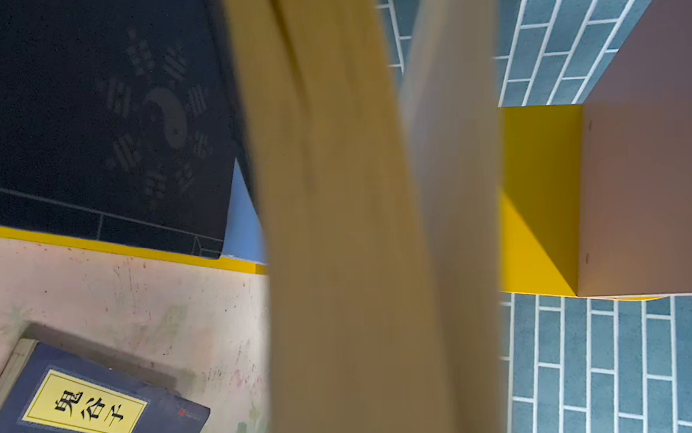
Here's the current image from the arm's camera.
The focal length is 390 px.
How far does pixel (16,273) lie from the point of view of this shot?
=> 249 mm.
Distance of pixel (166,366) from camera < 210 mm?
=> No.
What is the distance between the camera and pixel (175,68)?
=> 158 mm.
